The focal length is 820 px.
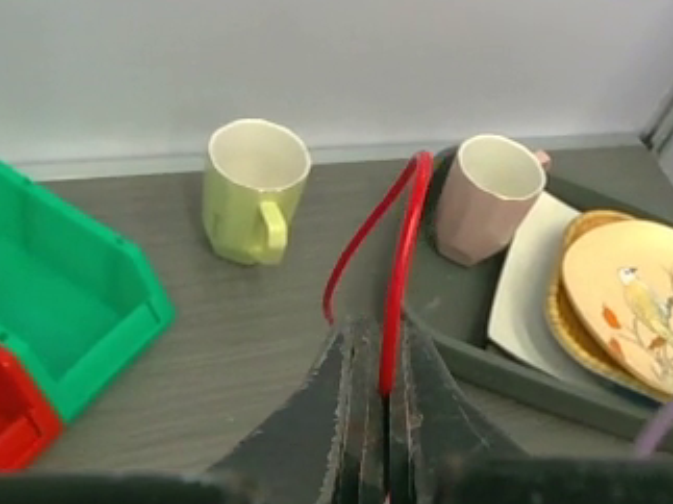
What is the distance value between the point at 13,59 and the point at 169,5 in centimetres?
13.5

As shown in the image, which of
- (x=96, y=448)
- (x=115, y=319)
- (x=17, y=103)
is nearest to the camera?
(x=96, y=448)

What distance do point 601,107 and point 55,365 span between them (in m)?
0.681

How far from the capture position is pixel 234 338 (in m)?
0.689

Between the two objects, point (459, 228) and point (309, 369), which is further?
point (459, 228)

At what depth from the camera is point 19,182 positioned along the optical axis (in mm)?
646

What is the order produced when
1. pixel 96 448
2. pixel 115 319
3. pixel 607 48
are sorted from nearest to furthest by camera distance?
pixel 96 448
pixel 115 319
pixel 607 48

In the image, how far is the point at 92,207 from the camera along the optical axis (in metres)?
0.745

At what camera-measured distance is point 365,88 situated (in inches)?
32.74

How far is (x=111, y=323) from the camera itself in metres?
0.671

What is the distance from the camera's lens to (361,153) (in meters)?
0.878

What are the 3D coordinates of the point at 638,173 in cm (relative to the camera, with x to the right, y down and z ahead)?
(36.6, -9.5, 96.2)

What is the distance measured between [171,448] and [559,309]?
33.0 cm

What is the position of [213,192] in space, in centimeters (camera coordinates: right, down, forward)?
(-9.9, -4.9, 67.7)

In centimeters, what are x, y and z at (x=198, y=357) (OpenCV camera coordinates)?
(-10.9, 8.4, 67.1)

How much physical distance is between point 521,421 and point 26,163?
50.3 cm

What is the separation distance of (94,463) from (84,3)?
1.175 feet

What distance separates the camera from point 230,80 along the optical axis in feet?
2.533

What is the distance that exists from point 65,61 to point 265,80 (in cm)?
17.9

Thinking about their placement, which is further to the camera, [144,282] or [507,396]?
[507,396]

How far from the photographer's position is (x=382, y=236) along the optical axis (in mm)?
796

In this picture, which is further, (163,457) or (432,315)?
(432,315)

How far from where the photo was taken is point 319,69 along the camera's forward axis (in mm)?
794
